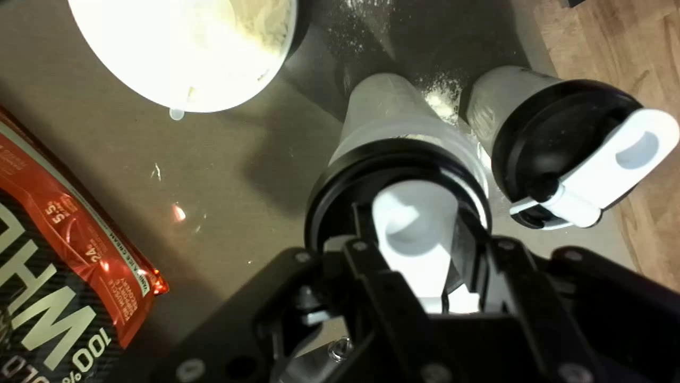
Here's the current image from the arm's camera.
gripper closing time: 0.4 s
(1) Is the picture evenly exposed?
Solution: No, the white container at the top is blown out by glare while the gripper at the bottom is very dark.
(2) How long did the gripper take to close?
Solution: 0.4 s
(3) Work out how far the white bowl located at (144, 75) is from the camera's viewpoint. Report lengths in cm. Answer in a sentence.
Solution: The image puts the white bowl located at (144, 75) at a depth of 30.4 cm.
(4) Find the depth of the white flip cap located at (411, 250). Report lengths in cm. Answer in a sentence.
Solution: From the lens, the white flip cap located at (411, 250) is about 16.8 cm away.
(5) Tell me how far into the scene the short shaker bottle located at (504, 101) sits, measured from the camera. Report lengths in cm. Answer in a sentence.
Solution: The distance from the camera to the short shaker bottle located at (504, 101) is 28.2 cm.
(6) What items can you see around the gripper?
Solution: There are two shaker bottles with black and white lids, a red and black whey bag, and a round white container holding pale powder.
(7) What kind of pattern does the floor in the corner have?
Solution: wood grain
